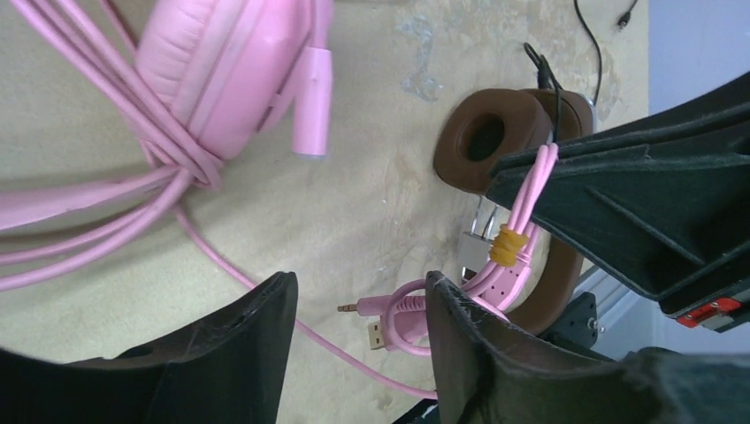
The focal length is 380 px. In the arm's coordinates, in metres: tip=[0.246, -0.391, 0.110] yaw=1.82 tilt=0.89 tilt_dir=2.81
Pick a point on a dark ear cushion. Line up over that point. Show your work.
Dark ear cushion: at (498, 124)
Spot straight below the gripper: (275, 240)
Error right in the image ≈ 0.136 m
Error up in the image ≈ 0.073 m
Image right, in the arm's axes = (cos(yaw), sin(yaw)) = (cos(1.82), sin(1.82)) = (-0.247, 0.969)
Image up, in the arm's axes = (-sin(yaw), cos(yaw)) = (-0.969, -0.247)
Move = error right × image right + error up × image up = 0.136 × (-0.247, 0.969) + 0.073 × (-0.969, -0.247) = (-0.104, 0.114) m
New position = tip + move = (0.246, -0.391) + (-0.104, 0.114) = (0.142, -0.277) m
Length of the move = √((-0.104)² + 0.114²) = 0.154 m
Already lined up (within 0.02 m)? 0.154 ≥ 0.02, so no
